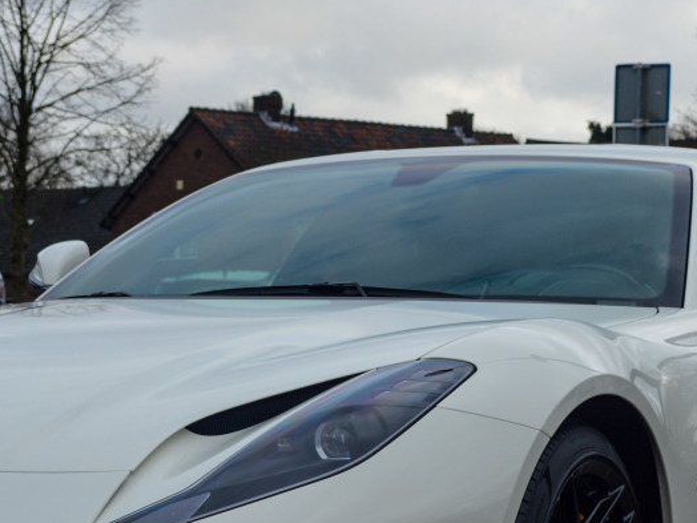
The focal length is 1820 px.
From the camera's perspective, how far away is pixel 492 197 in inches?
179

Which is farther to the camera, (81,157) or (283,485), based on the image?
(81,157)

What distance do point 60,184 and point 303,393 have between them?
1722 inches

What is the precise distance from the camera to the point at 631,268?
432 cm

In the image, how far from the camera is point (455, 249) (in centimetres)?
432

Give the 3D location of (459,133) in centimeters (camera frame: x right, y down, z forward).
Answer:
(465, -535, 7778)

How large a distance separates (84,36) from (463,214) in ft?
137

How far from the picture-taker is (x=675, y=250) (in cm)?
436

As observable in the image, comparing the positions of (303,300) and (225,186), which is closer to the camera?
(303,300)

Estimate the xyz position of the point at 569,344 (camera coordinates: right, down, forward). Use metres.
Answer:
(0.43, 0.16, 3.55)

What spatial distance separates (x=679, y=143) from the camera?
166 ft

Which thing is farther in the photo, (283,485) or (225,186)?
(225,186)

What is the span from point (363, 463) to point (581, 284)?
133 cm

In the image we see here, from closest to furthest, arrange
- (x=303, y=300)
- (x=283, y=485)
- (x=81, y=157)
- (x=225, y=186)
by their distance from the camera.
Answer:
(x=283, y=485), (x=303, y=300), (x=225, y=186), (x=81, y=157)

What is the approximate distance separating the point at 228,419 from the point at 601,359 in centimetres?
82

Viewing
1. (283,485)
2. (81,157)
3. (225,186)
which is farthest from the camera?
(81,157)

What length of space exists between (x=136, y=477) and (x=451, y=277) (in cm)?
138

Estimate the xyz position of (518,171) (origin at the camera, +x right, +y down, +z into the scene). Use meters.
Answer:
(0.43, -0.23, 4.69)

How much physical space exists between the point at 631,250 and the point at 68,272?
5.16 ft

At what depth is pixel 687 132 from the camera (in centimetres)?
4909

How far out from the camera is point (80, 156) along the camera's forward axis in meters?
45.5

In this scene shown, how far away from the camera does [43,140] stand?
151ft

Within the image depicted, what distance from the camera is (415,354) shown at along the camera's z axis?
10.9ft
